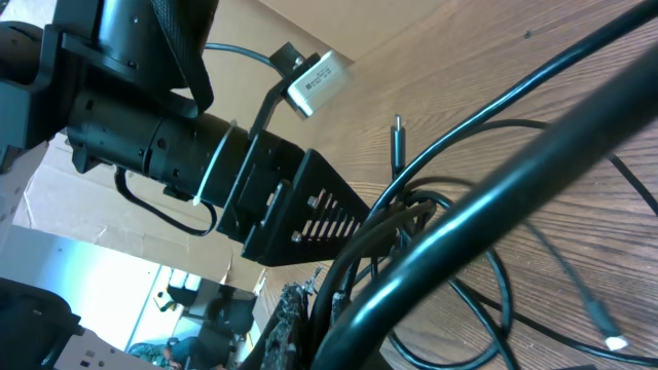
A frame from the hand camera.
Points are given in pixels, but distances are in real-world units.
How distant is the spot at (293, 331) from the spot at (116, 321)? 411.0 centimeters
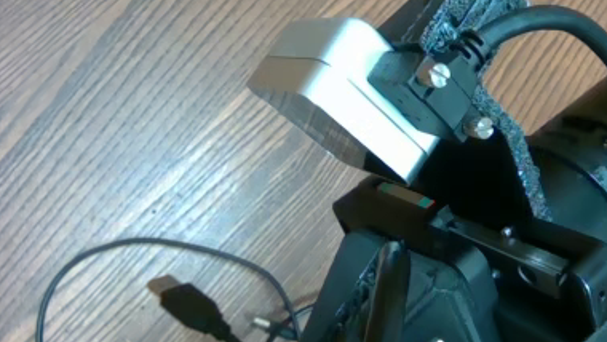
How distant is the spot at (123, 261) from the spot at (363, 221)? 29.7 centimeters
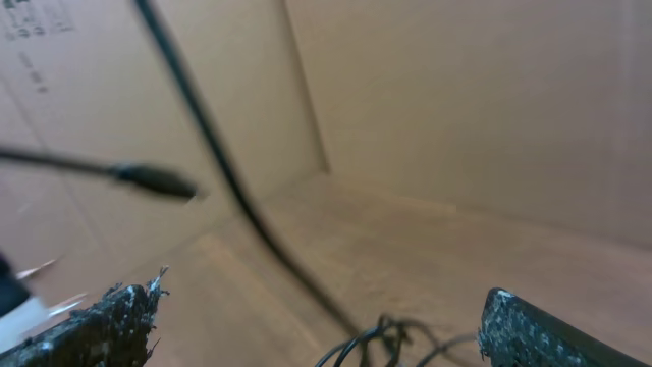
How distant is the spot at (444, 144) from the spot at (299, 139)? 49.2 centimeters
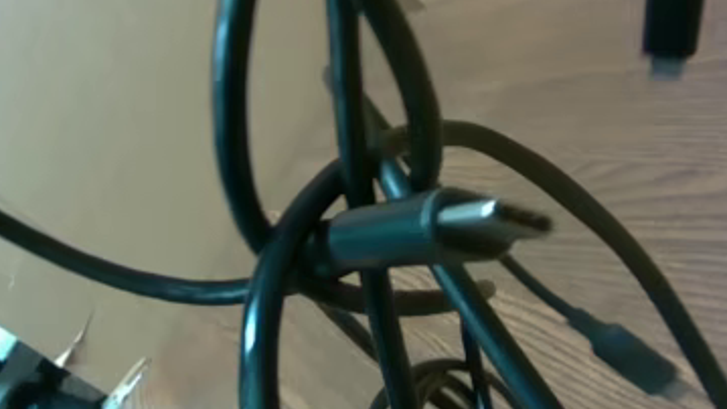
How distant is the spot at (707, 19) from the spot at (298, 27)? 61.1 centimeters
